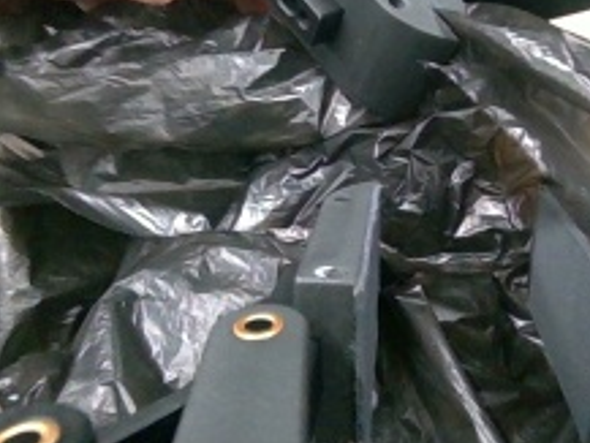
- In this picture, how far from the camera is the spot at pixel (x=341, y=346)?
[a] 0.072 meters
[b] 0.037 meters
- [a]
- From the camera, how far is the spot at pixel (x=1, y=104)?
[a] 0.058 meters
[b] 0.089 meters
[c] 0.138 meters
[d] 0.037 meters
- [c]
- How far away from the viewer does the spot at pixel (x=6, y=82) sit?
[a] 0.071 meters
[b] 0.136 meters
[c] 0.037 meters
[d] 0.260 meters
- [b]
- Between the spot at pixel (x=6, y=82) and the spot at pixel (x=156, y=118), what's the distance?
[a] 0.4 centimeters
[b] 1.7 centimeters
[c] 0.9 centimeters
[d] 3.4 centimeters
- [d]
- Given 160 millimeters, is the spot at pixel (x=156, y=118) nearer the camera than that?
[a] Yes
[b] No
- [a]
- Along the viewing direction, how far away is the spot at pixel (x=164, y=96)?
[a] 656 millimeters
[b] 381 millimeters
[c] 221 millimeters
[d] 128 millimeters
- [d]
